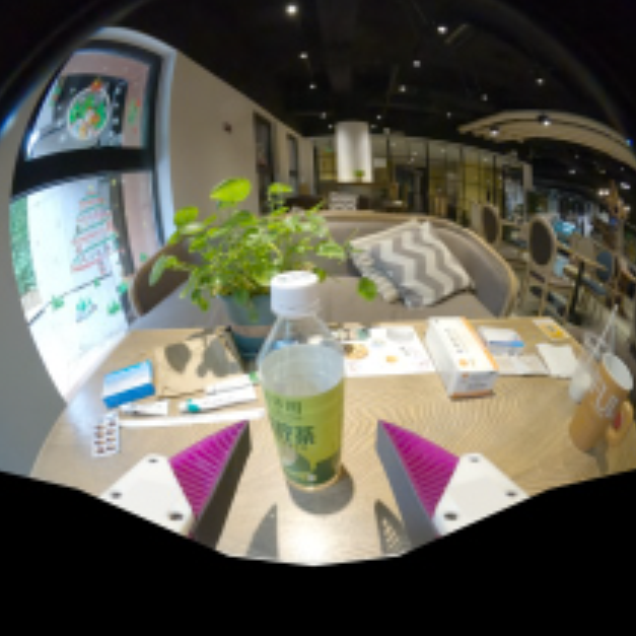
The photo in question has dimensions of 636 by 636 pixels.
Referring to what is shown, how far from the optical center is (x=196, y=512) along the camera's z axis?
6.3cm

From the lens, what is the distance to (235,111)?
2.114m

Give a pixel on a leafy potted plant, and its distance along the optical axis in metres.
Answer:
(241, 254), 0.368 metres

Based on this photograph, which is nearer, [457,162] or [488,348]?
[488,348]

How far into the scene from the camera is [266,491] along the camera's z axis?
233 millimetres

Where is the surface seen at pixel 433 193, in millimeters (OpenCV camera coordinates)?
(2676, -2901, 5247)

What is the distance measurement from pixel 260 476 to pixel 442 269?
1.163m

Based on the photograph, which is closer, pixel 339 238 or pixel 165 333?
pixel 165 333

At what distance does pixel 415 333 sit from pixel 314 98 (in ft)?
16.482

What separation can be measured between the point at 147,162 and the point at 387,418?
180.5cm

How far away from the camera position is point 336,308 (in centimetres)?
110.8

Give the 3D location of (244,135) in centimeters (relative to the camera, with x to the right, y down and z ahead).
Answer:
(-84.5, -214.6, 247.8)

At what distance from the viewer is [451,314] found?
3.404 ft

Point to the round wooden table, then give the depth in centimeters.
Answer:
(430, 412), 32.2 centimeters

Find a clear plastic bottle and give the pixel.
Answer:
(302,391)

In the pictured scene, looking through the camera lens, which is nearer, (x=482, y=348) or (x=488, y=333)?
(x=482, y=348)

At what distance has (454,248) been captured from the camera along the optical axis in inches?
49.60

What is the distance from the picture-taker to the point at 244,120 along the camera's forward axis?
2.395 meters

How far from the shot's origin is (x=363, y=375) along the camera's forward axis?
40.2cm

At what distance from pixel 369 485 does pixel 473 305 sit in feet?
3.572
